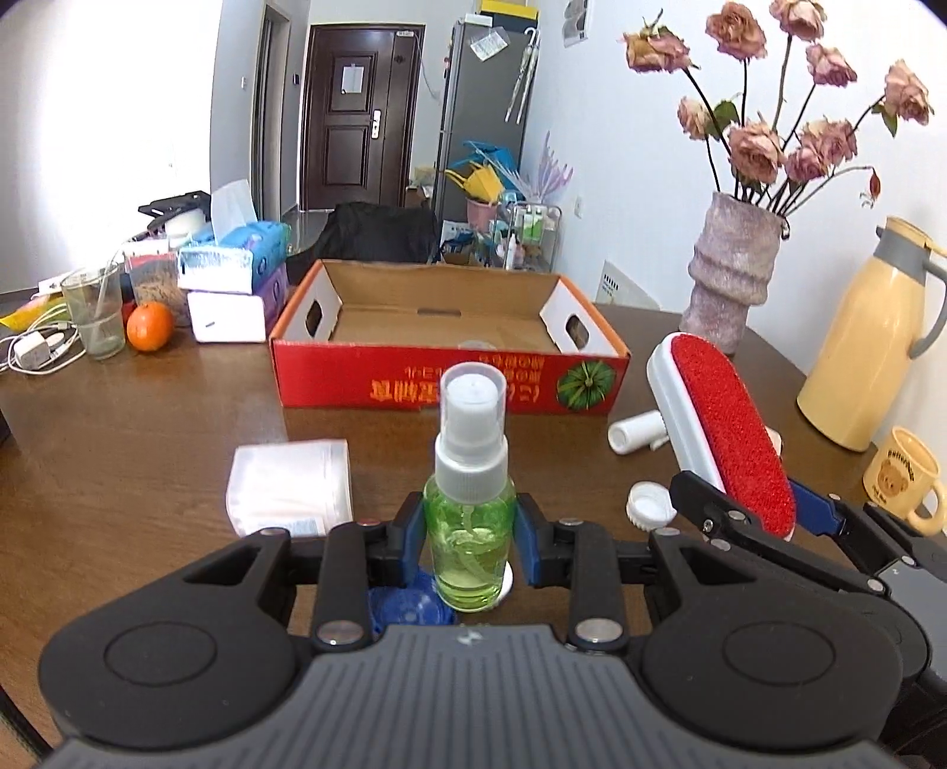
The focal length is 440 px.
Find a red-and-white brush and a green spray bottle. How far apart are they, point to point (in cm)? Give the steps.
Red-and-white brush: at (718, 433), depth ≈ 18.4 cm
Green spray bottle: at (468, 492), depth ≈ 12.1 cm
Difference in the image plane ≈ 11.6 cm
Depth difference = 18.4 − 12.1 = 6.3 cm
Distance = √(difference in the image plane² + depth difference²) = √(11.6² + 6.3²) = 13.2 cm
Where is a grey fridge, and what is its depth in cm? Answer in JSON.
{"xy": [478, 86], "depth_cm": 241.4}
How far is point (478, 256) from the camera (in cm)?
247.3
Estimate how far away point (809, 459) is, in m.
0.416
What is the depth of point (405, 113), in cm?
381.1
